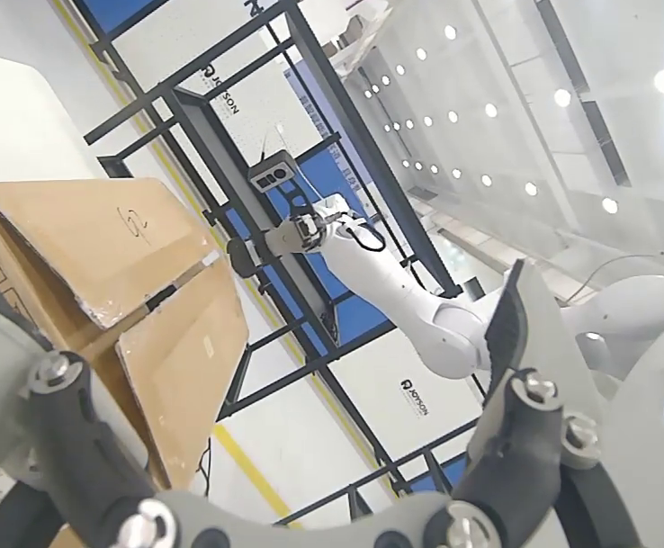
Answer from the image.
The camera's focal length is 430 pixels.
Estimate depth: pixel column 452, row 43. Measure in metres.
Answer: Close to 5.636 metres.
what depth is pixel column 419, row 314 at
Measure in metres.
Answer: 0.690 metres.
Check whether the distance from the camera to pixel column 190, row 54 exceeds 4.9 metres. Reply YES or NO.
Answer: NO.
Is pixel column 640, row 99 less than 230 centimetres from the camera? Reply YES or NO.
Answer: NO.
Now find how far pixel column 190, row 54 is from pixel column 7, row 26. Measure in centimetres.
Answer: It's about 117.8 centimetres.
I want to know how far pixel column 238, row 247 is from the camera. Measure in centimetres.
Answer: Somewhere near 60.3 centimetres.
